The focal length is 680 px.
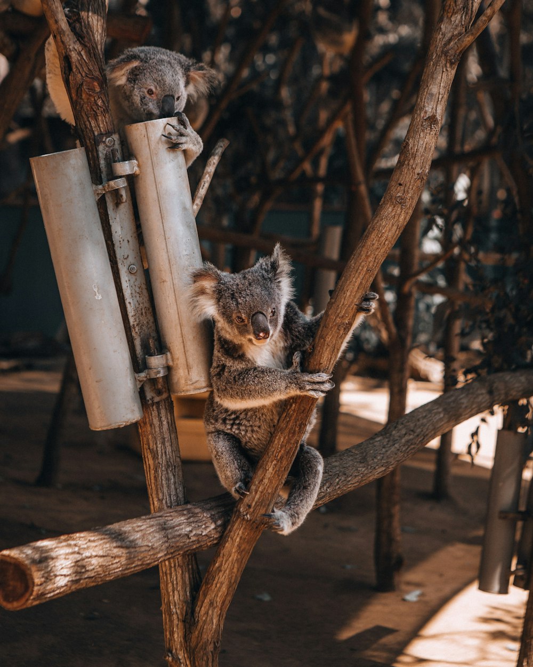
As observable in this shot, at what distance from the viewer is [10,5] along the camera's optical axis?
119 inches

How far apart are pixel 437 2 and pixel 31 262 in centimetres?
795

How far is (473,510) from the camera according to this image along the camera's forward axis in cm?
511

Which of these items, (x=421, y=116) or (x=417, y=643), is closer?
(x=421, y=116)

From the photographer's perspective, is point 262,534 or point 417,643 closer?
point 417,643

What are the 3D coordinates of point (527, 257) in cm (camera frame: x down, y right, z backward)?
(-38, 130, -339)

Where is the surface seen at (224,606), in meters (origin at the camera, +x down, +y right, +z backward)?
(0.79, -0.12, -1.95)

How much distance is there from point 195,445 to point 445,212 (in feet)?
9.25

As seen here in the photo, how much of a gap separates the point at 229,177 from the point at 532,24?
594cm

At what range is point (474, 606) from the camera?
142 inches

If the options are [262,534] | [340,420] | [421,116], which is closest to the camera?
[421,116]

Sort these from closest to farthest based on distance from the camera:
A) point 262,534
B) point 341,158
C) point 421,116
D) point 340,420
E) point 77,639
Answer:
point 421,116 → point 77,639 → point 262,534 → point 340,420 → point 341,158

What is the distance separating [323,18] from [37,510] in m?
4.08

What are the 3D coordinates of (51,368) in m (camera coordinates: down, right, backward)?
(0.45, -2.74, -8.66)

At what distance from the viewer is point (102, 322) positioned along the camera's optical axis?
182 centimetres

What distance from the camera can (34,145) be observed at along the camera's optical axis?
625 cm

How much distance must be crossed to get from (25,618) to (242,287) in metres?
1.81

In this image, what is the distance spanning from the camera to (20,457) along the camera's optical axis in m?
5.12

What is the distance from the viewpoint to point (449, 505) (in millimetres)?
5145

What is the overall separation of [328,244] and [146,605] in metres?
2.74

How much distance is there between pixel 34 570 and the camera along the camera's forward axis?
4.71ft

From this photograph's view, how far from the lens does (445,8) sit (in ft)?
5.84

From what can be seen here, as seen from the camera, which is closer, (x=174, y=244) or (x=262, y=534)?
(x=174, y=244)
